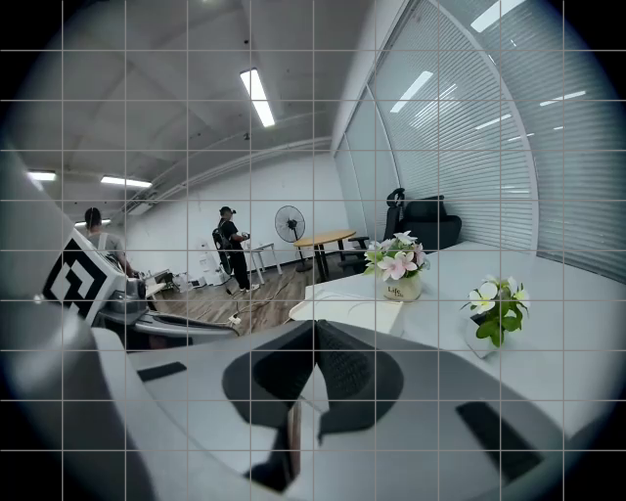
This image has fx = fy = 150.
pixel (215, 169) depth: 288.3 centimetres.
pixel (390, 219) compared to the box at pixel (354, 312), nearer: The box at pixel (354, 312).
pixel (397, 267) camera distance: 32.9 centimetres.
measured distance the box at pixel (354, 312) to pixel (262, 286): 278.4 centimetres.
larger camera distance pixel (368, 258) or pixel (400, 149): Pixel (400, 149).
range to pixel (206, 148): 253.4 centimetres.
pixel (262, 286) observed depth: 277.6 centimetres.
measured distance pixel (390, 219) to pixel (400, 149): 65.1 centimetres.
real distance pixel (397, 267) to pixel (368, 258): 12.1 centimetres.
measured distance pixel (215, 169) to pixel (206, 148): 55.3 centimetres.
